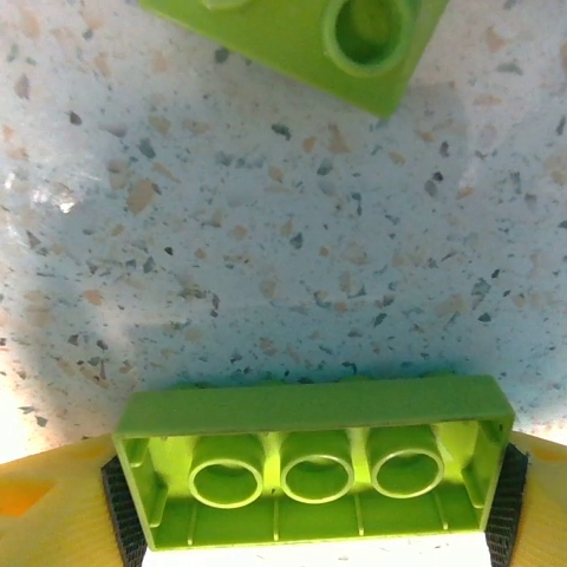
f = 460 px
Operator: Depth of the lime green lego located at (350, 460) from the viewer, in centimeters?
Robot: About 8.1 cm
